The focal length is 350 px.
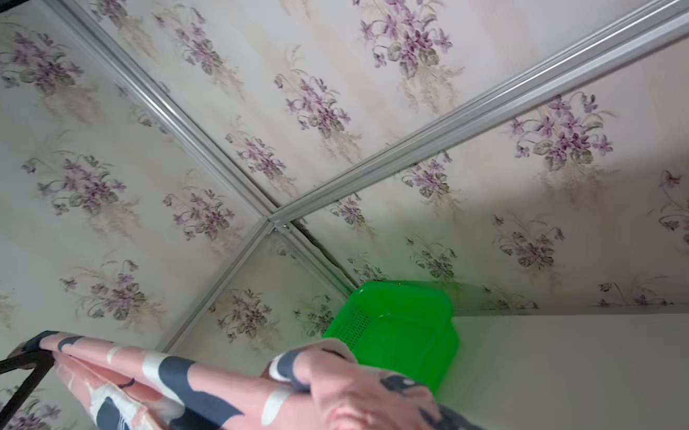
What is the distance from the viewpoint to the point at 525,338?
58.4cm

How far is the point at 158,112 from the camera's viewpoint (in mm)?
836

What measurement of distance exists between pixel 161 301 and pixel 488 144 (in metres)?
0.699

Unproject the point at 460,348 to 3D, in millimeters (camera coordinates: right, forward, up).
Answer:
(238, 673, -254)

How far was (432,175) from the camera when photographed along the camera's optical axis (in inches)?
23.85

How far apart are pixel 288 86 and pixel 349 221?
0.298 m

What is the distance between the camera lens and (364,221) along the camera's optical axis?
791 millimetres

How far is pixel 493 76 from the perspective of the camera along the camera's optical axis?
0.460 metres

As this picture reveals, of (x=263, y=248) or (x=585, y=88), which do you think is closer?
(x=585, y=88)

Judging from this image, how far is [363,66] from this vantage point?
21.81 inches

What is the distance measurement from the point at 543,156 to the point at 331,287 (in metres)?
0.664

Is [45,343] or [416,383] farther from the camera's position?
[45,343]

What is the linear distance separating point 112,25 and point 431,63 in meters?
0.665

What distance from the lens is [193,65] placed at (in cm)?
74.9

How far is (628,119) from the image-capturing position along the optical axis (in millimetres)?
395

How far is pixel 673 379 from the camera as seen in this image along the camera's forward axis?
0.393 metres

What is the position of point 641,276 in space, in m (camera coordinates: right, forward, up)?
(0.463, 0.494, -0.089)

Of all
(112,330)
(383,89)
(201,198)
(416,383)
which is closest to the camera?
(416,383)

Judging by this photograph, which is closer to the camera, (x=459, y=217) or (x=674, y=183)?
(x=674, y=183)

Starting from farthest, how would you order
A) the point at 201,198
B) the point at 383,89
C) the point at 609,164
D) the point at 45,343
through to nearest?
1. the point at 201,198
2. the point at 383,89
3. the point at 609,164
4. the point at 45,343

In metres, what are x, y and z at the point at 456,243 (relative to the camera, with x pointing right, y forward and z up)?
(0.225, 0.673, -0.054)

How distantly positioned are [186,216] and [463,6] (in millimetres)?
676

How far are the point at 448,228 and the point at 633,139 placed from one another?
0.317 meters
